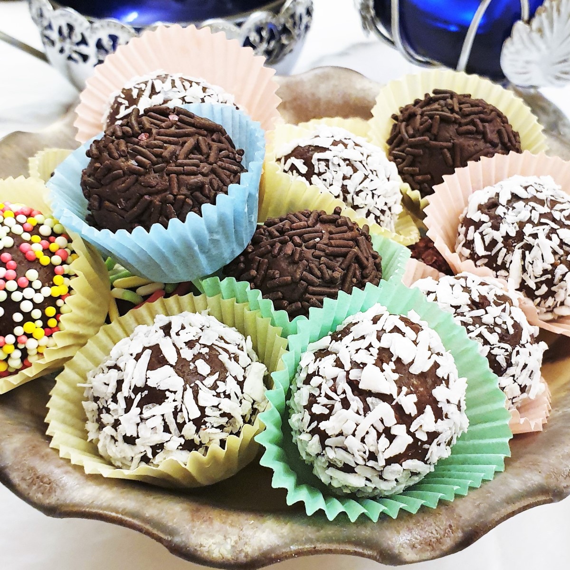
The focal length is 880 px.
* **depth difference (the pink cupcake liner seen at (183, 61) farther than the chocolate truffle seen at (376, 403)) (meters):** 0.083
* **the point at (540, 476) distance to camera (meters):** 0.162
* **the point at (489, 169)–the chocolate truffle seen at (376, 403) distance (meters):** 0.088
